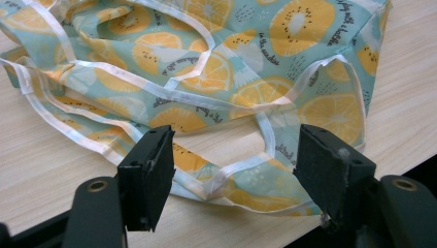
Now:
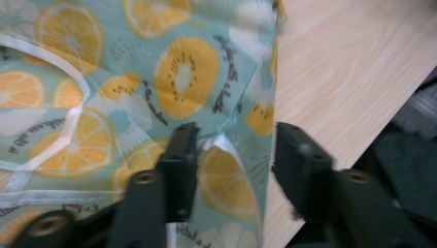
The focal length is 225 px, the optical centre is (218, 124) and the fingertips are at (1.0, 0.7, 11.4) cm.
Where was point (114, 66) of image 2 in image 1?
[236, 26]
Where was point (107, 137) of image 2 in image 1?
[227, 73]
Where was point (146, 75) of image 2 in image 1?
[262, 28]
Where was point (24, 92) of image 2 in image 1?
[169, 44]
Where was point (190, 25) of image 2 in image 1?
out of view
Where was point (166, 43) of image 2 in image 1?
[285, 3]
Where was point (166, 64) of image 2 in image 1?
[281, 16]
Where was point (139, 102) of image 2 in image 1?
[253, 50]
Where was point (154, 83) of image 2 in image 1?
[269, 33]
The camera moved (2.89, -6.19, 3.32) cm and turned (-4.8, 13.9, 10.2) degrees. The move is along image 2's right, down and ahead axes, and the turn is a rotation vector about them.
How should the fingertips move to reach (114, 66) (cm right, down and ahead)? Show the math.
In image 1: (236, 26)
Lens distortion: small
Corrected for the turn = (236, 26) rotated by (4.8, -13.9, -10.2) degrees = (160, 4)
Parallax in y = 4 − 66 = -62 px
Pixels from centre = 4 − 124 = -120 px
Depth = (focal length × move down − pixels from centre × move ahead) / parallax = (225 × (-6.19) − (-120) × 3.32) / (-62) = (-1392.75 − (-398.4)) / (-62) = -994.35 / (-62) = 16.0 cm
Right of the camera = (x − centre x) × depth / focal length = (114 − 218) × 16.0 / 225 = -7.4 cm
Down from the camera = (y − centre y) × depth / focal length = (66 − 124) × 16.0 / 225 = -4.1 cm
From the fingertips = (right, down, depth) − fingertips = (-7.4, -4.1, 16.0) − (1.0, 0.7, 11.4) = (-8.4, -4.8, 4.6) cm
If I closed now, would that point be between the fingertips? no
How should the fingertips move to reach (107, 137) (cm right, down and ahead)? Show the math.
In image 1: (227, 73)
Lens distortion: small
Corrected for the turn = (227, 73) rotated by (4.8, -13.9, -10.2) degrees = (160, 55)
Parallax in y = 55 − 137 = -82 px
Pixels from centre = 55 − 124 = -69 px
Depth = (focal length × move down − pixels from centre × move ahead) / parallax = (225 × (-6.19) − (-69) × 3.32) / (-82) = (-1392.75 − (-229.08)) / (-82) = -1163.67 / (-82) = 14.2 cm
Right of the camera = (x − centre x) × depth / focal length = (107 − 218) × 14.2 / 225 = -7.0 cm
Down from the camera = (y − centre y) × depth / focal length = (137 − 124) × 14.2 / 225 = 0.8 cm
From the fingertips = (right, down, depth) − fingertips = (-7.0, 0.8, 14.2) − (1.0, 0.7, 11.4) = (-8.0, 0.1, 2.8) cm
If I closed now, would that point be between the fingertips? no
